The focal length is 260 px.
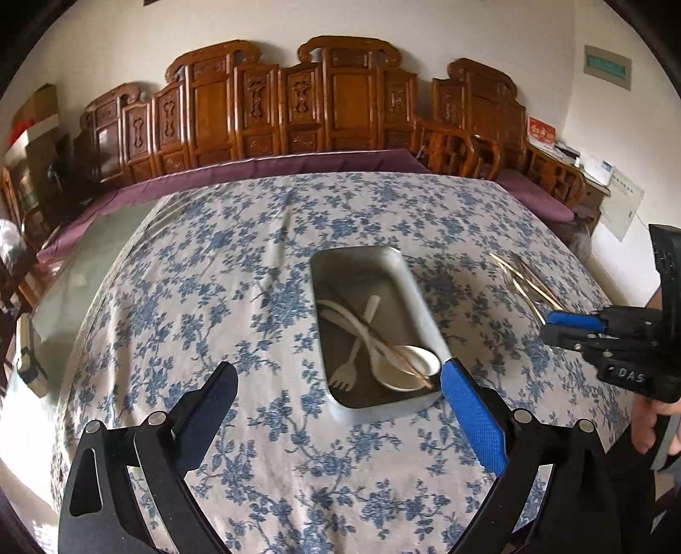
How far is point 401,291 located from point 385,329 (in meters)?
0.069

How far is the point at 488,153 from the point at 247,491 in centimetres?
118.2

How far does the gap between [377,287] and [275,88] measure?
1197mm

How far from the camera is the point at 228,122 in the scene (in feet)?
3.329

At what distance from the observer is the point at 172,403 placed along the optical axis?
233 millimetres

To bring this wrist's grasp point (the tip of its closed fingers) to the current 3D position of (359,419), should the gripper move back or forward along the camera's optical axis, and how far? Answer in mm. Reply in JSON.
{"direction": "forward", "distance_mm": 90}

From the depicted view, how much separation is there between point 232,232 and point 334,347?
0.309 m

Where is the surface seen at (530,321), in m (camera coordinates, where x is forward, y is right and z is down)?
(0.327, 0.297, 0.048)

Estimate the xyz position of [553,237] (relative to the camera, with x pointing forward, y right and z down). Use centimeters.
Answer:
(51.9, 57.4, -14.2)

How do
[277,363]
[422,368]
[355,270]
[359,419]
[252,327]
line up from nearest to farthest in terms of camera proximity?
[359,419]
[422,368]
[277,363]
[252,327]
[355,270]

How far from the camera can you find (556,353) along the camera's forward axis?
0.930 ft

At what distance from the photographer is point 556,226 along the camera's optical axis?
3.021ft

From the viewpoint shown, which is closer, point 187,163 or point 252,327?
point 252,327

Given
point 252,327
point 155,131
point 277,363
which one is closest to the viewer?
point 277,363

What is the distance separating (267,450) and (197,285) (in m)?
0.265

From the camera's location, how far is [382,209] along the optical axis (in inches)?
20.67

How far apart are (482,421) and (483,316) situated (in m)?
0.305

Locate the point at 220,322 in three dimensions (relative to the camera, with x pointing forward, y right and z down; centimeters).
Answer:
(31.7, -15.7, 4.3)

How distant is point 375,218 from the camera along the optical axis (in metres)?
0.501

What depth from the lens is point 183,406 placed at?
73 millimetres

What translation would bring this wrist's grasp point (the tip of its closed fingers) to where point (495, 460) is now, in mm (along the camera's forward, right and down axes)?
(-73, 48, 18)

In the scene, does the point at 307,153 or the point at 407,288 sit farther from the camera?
the point at 307,153

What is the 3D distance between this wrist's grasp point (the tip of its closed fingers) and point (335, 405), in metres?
0.095

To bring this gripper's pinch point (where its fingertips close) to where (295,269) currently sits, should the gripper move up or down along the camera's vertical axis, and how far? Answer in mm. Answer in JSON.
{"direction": "up", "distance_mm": 66}

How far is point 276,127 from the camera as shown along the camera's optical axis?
42.21 inches

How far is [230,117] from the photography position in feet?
3.293
